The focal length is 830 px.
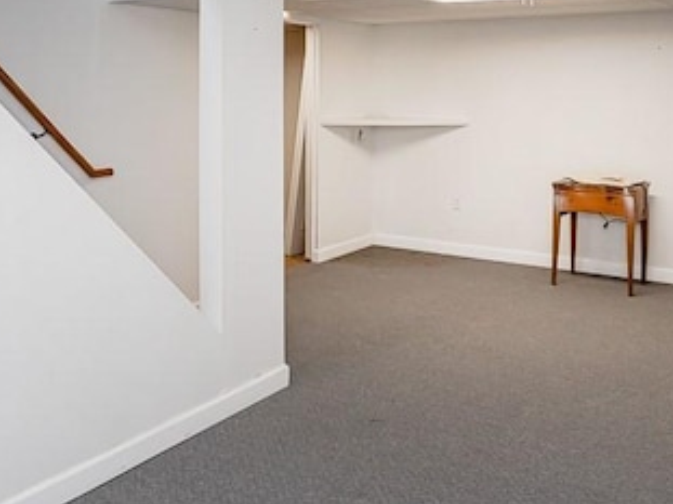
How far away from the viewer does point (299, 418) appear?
12.4ft

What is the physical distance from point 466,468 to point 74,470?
4.82 ft

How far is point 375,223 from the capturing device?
25.3ft

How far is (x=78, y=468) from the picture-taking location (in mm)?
3076

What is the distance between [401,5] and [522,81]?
1522mm

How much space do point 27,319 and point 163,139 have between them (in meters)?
2.24

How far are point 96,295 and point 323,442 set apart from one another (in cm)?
113

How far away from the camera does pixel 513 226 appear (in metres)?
6.95

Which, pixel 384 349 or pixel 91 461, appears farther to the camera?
pixel 384 349

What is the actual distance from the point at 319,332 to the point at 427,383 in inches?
40.1

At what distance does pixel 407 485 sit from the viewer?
317 centimetres

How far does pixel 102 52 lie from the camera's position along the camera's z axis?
174 inches

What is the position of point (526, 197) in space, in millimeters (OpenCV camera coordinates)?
(1547, -449, 6848)

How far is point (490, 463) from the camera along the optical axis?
3.35 metres

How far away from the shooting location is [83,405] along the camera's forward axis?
3087 mm

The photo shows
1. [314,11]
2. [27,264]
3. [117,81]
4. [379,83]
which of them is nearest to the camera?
[27,264]

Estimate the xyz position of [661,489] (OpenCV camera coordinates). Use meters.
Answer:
(1.18, 0.86, 3.17)

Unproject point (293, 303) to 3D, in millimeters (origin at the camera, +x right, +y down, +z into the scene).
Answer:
(-297, 344, 5674)

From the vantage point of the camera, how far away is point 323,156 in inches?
274

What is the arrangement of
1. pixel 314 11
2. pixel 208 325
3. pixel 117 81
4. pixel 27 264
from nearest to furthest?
1. pixel 27 264
2. pixel 208 325
3. pixel 117 81
4. pixel 314 11

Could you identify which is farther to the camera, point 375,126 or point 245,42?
point 375,126

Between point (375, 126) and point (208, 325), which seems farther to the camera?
point (375, 126)

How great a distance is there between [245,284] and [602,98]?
3.78m
